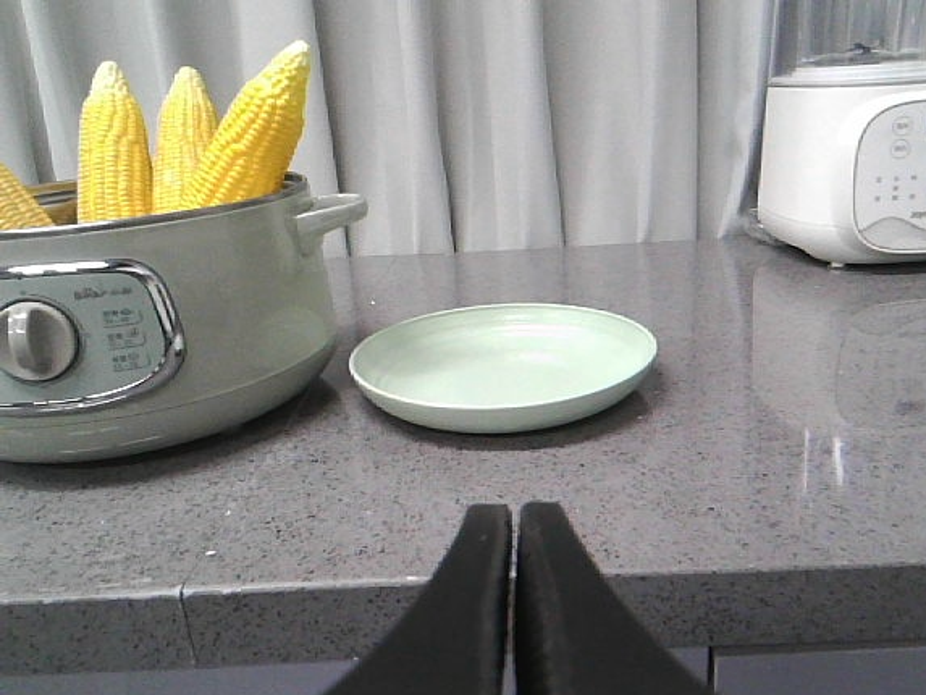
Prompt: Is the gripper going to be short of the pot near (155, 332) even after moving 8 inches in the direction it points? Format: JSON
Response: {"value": true}

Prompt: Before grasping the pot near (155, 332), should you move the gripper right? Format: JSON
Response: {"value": false}

